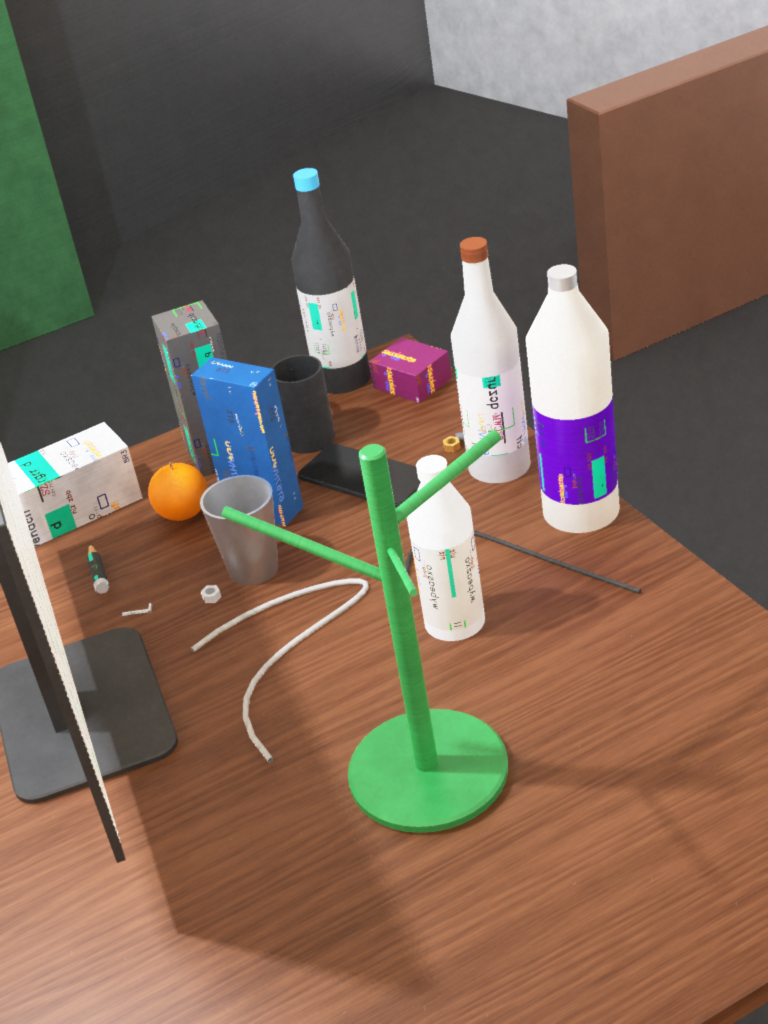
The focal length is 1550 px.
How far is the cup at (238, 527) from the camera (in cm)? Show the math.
Physical size ≈ 12.3 cm
Opposite edges: (234, 476), (243, 584)
Size in pixels = √((243 − 234)² + (584 − 476)²) = 108 px
Depth = focal length × physical size ÷ size in pixels = 1550 × 12.3 ÷ 108 = 176.5 cm
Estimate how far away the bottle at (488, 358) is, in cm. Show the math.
Physical size ≈ 7.5 cm
Opposite edges: (455, 363), (519, 355)
Size in pixels = √((519 − 455)² + (363 − 355)²) = 64 px
Depth = focal length × physical size ÷ size in pixels = 1550 × 7.5 ÷ 64 = 181.6 cm
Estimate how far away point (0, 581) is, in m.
1.485
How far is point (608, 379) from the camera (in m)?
1.671
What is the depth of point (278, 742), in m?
1.562
